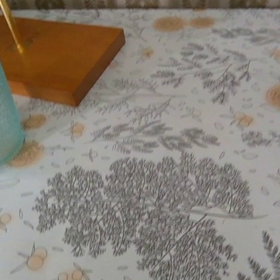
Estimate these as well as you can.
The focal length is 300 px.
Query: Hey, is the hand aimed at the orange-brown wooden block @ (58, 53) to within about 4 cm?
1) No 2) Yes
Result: 1
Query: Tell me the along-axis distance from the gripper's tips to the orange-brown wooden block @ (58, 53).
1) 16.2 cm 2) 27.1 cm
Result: 2
